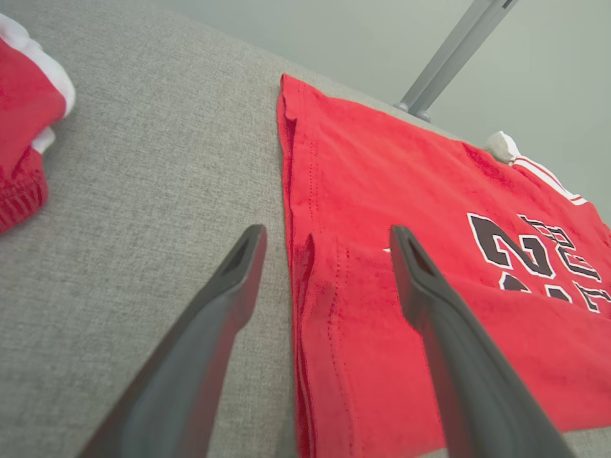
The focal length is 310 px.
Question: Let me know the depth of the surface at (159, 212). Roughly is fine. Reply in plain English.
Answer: 0.14m.

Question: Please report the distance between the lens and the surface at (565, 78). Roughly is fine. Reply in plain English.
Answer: I'd say 0.60m.

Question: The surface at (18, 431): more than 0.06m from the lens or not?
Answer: yep

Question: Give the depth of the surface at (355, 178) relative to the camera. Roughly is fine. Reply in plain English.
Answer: 0.20m, roughly.

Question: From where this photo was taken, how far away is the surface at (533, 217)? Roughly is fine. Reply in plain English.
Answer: Its depth is about 0.28m.

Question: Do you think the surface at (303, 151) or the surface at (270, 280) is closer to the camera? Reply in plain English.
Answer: The surface at (270, 280) is nearer the lens.

